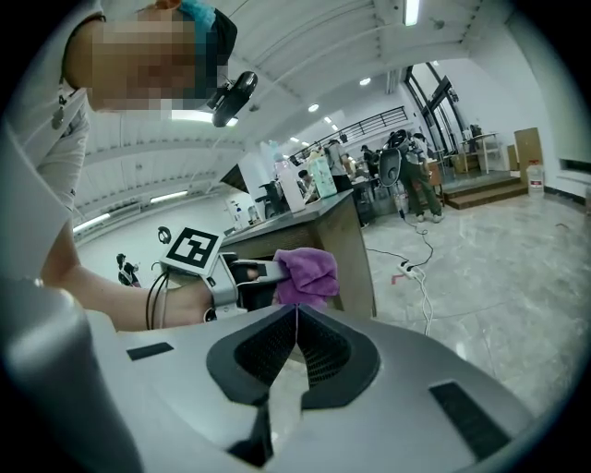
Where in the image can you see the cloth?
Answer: x=305, y=274
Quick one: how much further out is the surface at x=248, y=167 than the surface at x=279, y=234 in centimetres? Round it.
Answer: 338
